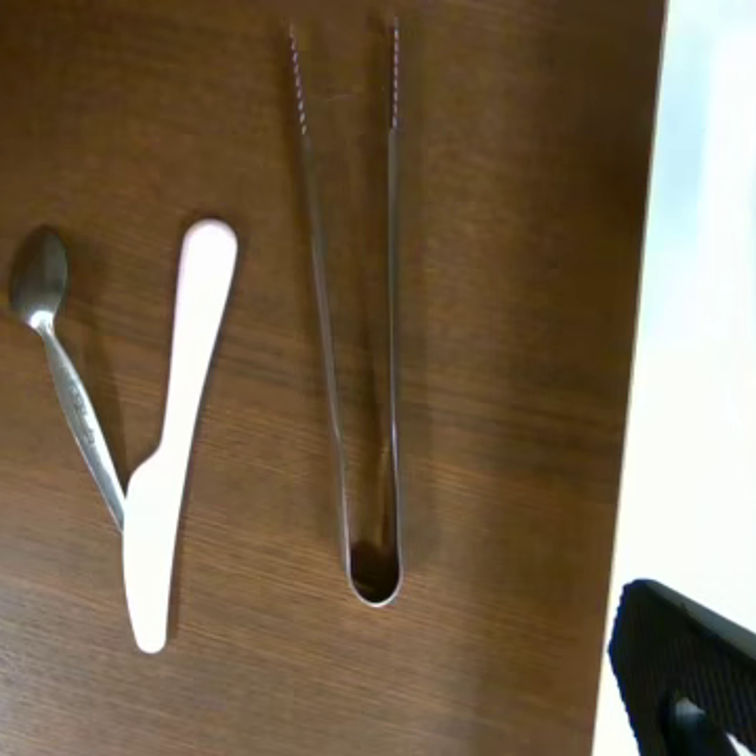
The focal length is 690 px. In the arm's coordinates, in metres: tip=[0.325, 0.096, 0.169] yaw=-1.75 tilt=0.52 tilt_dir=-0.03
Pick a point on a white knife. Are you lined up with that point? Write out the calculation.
White knife: at (156, 484)
Where the gripper would land: (331, 489)
Error right in the picture ≈ -0.070 m
Error up in the picture ≈ 0.001 m
Picture right, in the arm's axes = (cos(yaw), sin(yaw)) = (cos(-1.75), sin(-1.75)) = (-0.178, -0.984)
Picture up, in the arm's axes = (-sin(yaw), cos(yaw)) = (0.984, -0.178)
Move = error right × picture right + error up × picture up = -0.070 × (-0.178, -0.984) + 0.001 × (0.984, -0.178) = (0.013, 0.069) m
New position = tip + move = (0.325, 0.096) + (0.013, 0.069) = (0.338, 0.165) m
Length of the move = √(0.013² + 0.069²) = 0.070 m
Lined up (within 0.02 m)? 0.070 ≥ 0.02, so no
